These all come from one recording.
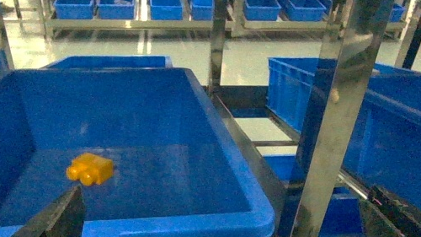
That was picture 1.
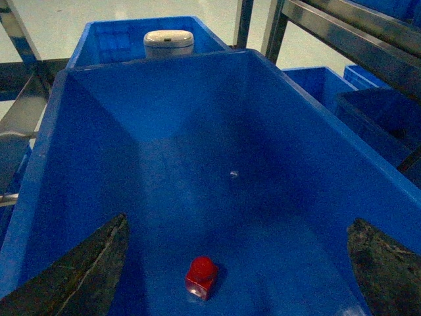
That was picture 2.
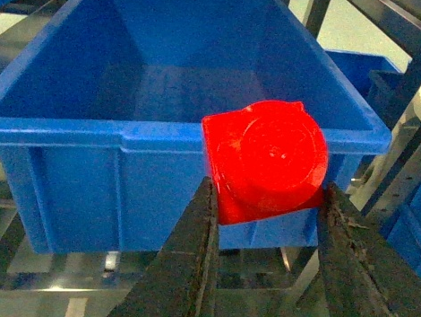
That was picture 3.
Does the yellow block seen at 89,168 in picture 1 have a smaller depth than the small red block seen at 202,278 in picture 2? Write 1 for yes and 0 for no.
0

